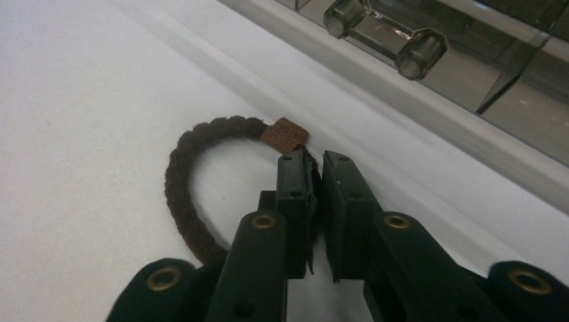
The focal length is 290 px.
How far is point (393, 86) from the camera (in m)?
0.136
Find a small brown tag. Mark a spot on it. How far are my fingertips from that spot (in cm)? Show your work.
Where the fingertips would meet: at (307, 177), depth ≈ 11.2 cm
Small brown tag: at (285, 136), depth ≈ 12.2 cm
Forward = object depth - fingertip depth = 12.2 - 11.2 = 1.0 cm
Right of the fingertips ≈ -0.8 cm
Down from the fingertips ≈ -1.7 cm
Straight-line distance = sqrt(forward^2 + right^2 + down^2) = sqrt(1.0^2 + (-0.8)^2 + (-1.7)^2) = 2.1 cm
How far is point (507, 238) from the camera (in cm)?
10.7
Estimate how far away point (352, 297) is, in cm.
9.9
